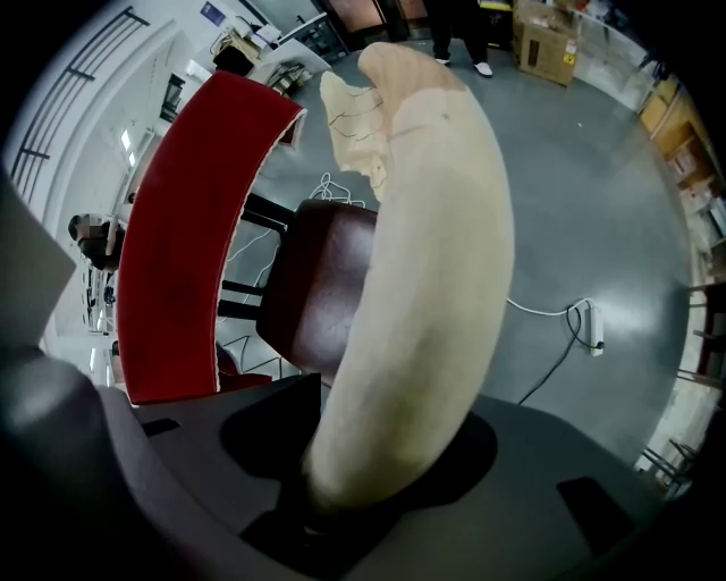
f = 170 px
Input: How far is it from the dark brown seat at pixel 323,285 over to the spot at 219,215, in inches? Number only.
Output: 10.1
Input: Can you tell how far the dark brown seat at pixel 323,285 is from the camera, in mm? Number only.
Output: 362
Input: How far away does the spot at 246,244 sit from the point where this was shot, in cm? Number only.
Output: 119.1
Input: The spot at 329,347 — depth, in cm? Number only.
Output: 34.2
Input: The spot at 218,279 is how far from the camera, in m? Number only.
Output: 0.305
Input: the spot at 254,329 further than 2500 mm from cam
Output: no
